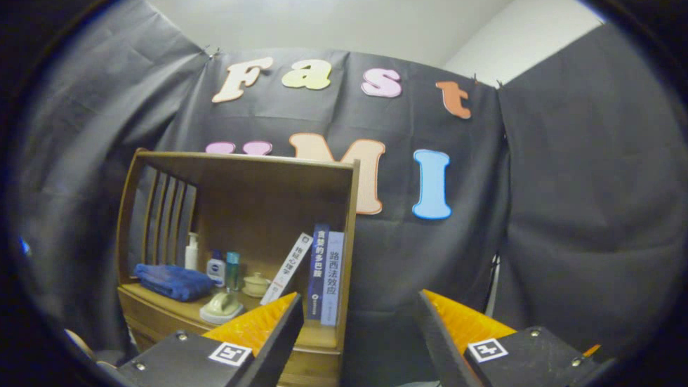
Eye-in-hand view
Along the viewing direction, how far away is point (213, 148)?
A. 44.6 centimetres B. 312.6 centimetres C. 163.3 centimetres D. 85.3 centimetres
D
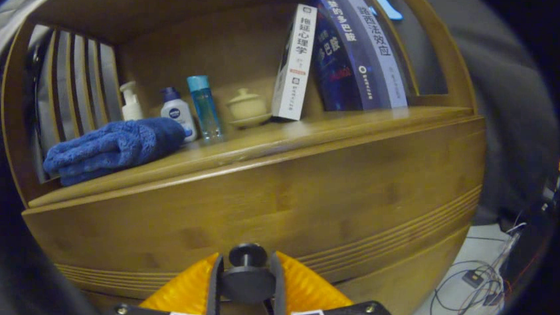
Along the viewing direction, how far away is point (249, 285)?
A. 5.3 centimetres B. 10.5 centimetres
B
